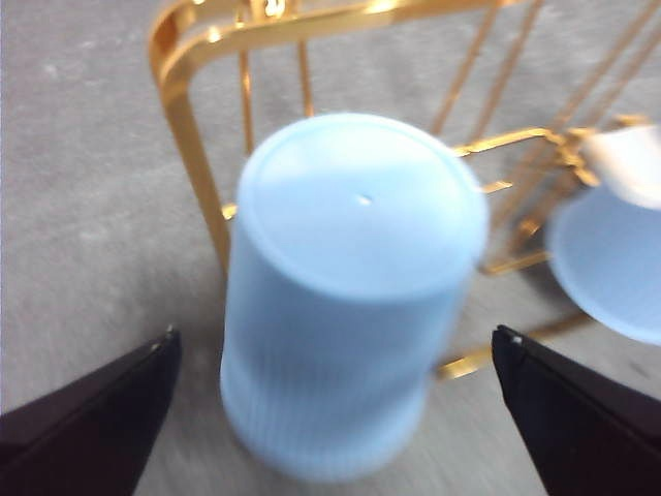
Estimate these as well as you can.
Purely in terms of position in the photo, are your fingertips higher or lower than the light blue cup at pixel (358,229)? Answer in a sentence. The fingertips are lower in the photo.
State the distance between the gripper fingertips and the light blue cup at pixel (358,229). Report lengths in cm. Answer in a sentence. From the end effector fingertips to the light blue cup at pixel (358,229) it is 4.3 cm.
